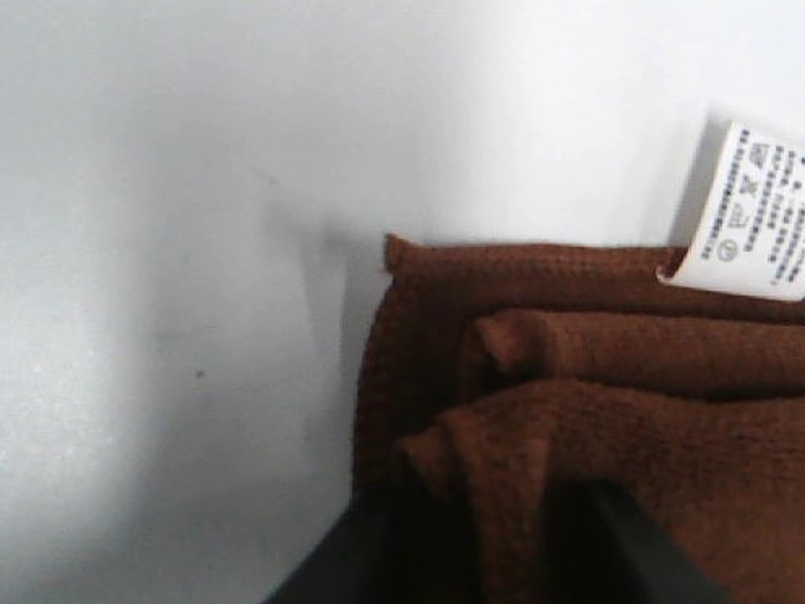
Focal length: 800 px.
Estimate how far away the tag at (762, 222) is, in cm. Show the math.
True span ≈ 2.7 cm
Edge pixels: (730, 292), (798, 148)
Span in pixels = √((798 - 730)² + (292 - 148)²) = 159 px
Distance from the camera = focal length × true span / span in pixels = 800 × 2.7 / 159 = 13.6 cm
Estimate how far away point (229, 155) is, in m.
0.115
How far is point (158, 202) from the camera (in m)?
0.113
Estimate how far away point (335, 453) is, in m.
0.124
